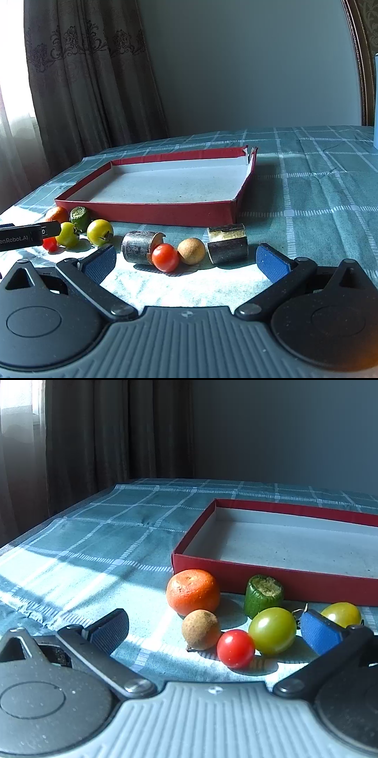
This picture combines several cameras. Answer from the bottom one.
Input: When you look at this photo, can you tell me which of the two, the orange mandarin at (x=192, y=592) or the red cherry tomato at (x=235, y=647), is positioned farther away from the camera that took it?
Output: Farther: the orange mandarin
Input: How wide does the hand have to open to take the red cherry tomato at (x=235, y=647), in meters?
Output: 0.025 m
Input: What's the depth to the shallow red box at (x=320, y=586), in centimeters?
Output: Roughly 21.7 cm from the viewpoint.
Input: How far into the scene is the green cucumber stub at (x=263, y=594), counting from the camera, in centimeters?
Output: Roughly 20.3 cm.
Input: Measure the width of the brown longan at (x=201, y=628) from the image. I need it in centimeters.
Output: It measures about 2.7 cm.
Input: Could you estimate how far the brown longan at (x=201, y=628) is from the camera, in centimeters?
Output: I'd estimate 17.3 cm.
